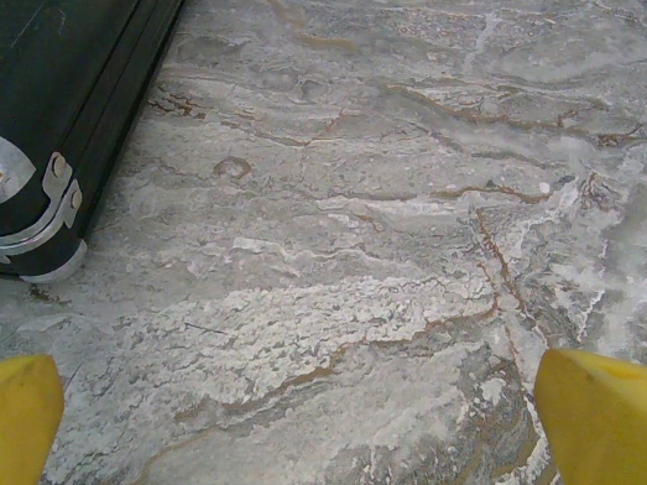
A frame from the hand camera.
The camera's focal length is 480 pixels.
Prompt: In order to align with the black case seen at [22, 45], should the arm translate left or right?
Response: left

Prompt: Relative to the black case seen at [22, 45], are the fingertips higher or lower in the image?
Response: lower

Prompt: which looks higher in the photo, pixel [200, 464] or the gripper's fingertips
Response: the gripper's fingertips

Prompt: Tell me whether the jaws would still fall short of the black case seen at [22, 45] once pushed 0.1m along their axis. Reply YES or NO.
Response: NO

